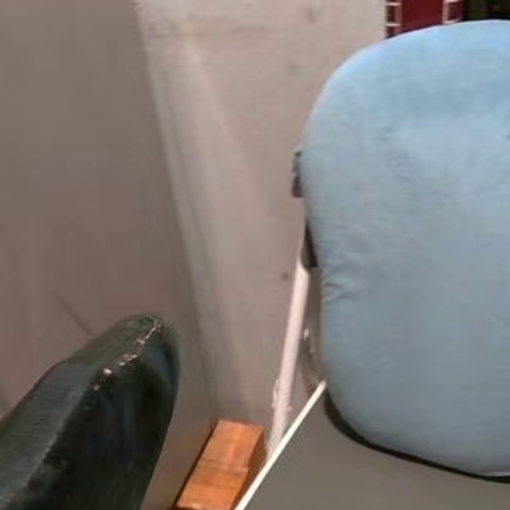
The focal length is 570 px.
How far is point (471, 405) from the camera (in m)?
0.566
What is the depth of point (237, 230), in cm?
85.1
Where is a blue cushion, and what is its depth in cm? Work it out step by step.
Location: (454, 231)
Endpoints: (440, 464), (453, 25)
Span in the image = sqrt((453 - 440)**2 + (464 - 25)**2) = 439 px
True span ~ 43.7 cm
Depth = focal length * true span / span in the image = 570 * 43.7 / 439 = 56.7 cm
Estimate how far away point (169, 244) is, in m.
0.892
